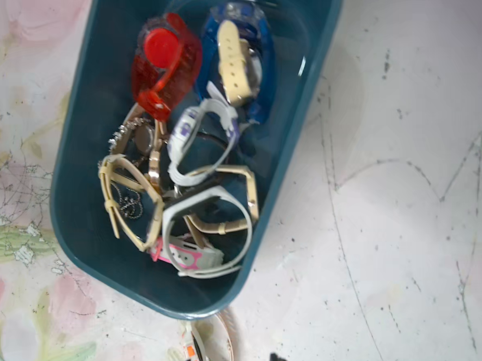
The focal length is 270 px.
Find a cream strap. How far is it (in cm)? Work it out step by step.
Location: (174, 210)
Opposite edges: (191, 196), (223, 275)
Size in pixels = √((223 − 191)² + (275 − 196)²) = 85 px
Actual size ≈ 5.8 cm
Distance from the camera = focal length × actual size ÷ size in pixels = 270 × 5.8 ÷ 85 = 18.4 cm
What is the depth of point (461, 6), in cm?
18.6
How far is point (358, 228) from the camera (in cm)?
21.3
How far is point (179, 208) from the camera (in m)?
0.197
